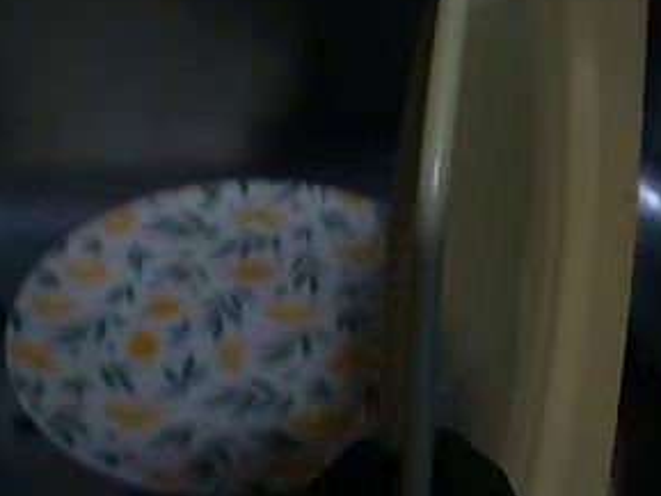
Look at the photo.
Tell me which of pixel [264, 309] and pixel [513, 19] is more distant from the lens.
pixel [264, 309]

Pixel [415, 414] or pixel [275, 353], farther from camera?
pixel [275, 353]

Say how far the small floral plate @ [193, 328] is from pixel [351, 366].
6.0 cm

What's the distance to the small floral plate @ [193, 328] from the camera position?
33.6 cm

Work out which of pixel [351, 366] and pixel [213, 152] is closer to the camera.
pixel [351, 366]

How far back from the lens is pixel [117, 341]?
32.5 cm

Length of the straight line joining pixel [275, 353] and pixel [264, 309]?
1.8 cm

